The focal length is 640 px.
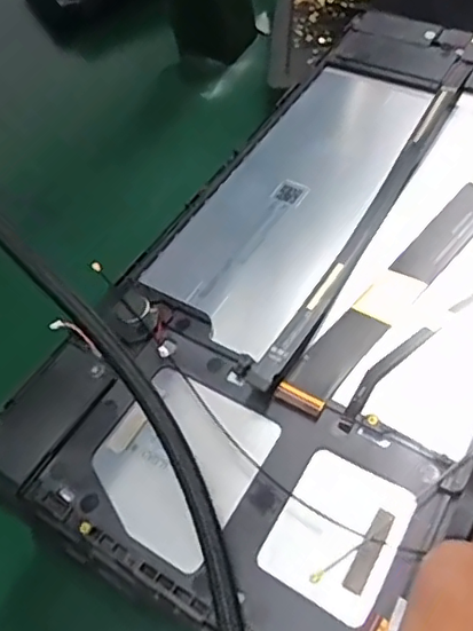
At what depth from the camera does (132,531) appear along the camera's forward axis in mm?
172

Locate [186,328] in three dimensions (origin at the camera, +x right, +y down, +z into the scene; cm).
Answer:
(-1.4, 0.2, 19.9)

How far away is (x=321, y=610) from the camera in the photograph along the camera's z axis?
0.154 meters

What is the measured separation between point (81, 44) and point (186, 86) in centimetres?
17.2

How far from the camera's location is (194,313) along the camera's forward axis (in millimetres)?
201

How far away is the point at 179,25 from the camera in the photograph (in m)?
0.399

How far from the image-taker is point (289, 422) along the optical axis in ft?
0.588

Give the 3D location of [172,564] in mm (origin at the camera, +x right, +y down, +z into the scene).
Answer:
(-14, 57, 166)

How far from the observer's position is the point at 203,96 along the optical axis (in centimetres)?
40.0

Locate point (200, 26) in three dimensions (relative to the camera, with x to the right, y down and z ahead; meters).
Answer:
(-0.022, -0.188, 0.394)

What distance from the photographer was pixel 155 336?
0.199 metres

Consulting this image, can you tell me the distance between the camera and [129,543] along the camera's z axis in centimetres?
17.1

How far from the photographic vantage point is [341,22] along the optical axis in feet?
1.304
